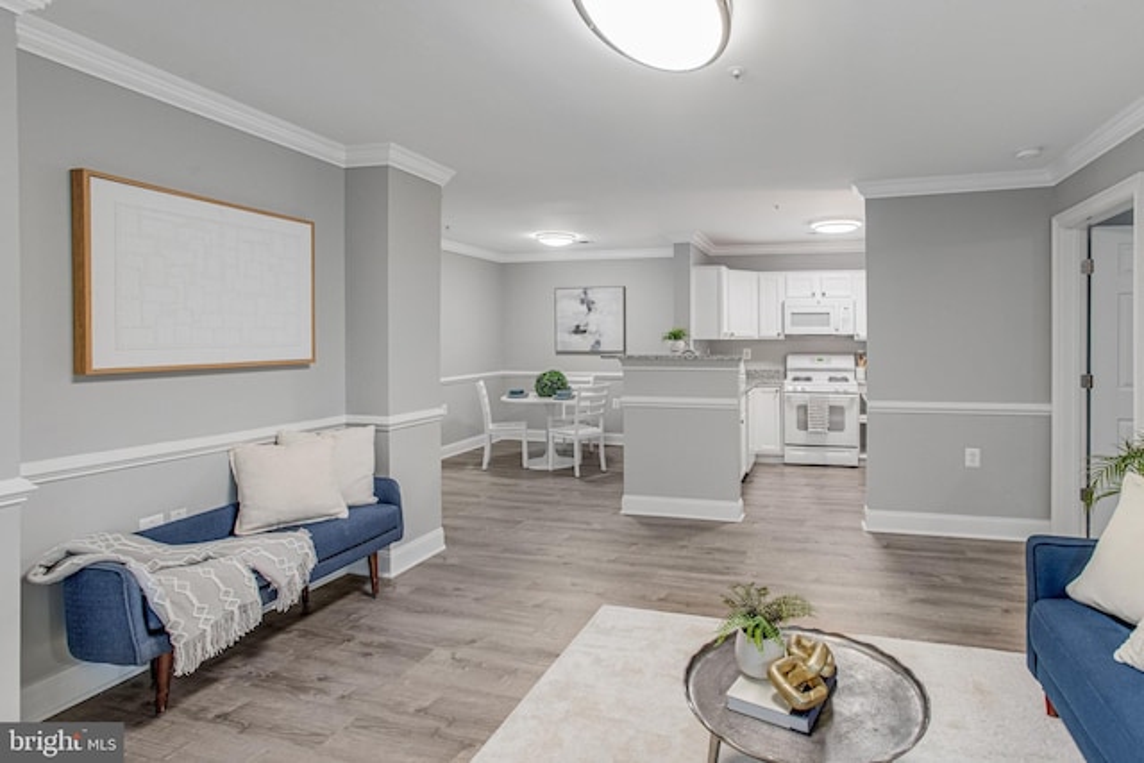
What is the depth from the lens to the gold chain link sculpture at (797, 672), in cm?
190.5
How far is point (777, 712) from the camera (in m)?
1.879
